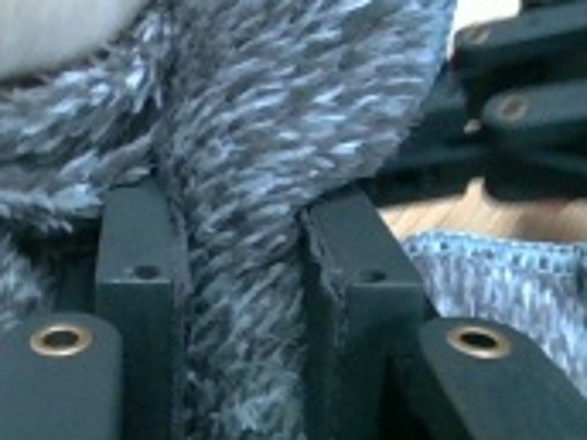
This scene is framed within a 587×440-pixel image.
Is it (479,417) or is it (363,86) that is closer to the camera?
(479,417)

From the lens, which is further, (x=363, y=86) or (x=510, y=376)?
(x=363, y=86)

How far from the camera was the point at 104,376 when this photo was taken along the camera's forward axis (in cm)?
6.5

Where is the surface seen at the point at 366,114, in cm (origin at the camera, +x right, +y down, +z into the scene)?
(0.9, -1.4, 10.1)

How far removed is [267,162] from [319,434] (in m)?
0.034

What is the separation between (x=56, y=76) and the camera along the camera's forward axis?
110 mm

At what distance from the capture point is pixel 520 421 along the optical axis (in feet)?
0.210

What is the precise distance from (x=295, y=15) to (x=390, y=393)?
1.93 inches

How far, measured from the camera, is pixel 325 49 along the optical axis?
98 millimetres

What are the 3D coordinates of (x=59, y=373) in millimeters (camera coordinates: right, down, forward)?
(-21, 14, 64)

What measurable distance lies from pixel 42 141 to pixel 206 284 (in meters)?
0.032

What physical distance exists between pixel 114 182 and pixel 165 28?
0.022 metres

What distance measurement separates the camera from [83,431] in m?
0.058

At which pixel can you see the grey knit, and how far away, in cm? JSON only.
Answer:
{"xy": [278, 56], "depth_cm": 9.7}

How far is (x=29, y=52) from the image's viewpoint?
10.7 centimetres

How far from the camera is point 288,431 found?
0.092 meters

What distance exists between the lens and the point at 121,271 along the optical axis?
0.254ft

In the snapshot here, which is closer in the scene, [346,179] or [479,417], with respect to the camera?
[479,417]
